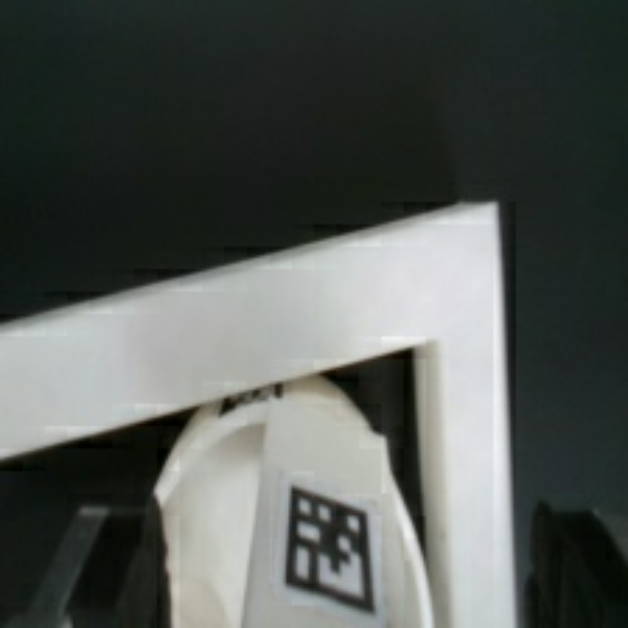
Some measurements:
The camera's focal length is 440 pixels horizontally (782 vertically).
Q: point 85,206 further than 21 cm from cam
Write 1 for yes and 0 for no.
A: 0
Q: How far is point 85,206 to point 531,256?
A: 15.7 cm
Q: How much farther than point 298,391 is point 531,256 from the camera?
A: 2.5 cm
